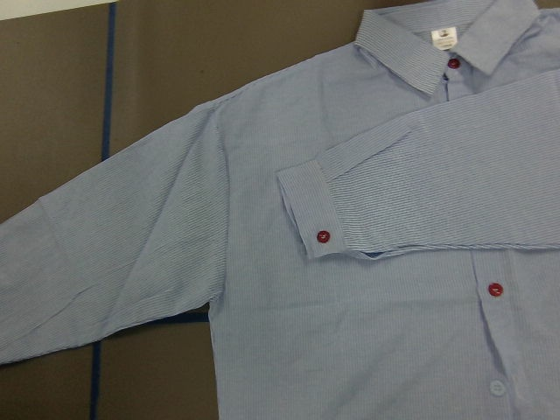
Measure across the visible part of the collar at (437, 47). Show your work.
Real size ≈ 15.2 cm
Endpoints: (362, 47), (510, 47)
Size in the image = 510 − 362 = 148 px
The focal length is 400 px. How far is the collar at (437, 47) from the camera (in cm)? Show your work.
Depth = focal length × real size / size in the image = 400 × 15.2 / 148 = 41.1 cm
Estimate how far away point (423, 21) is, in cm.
44.8
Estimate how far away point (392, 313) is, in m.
0.39
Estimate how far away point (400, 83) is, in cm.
43.9
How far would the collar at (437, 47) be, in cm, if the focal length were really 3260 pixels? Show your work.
Depth = focal length × real size / size in the image = 3260 × 15.2 / 148 = 334.8 cm
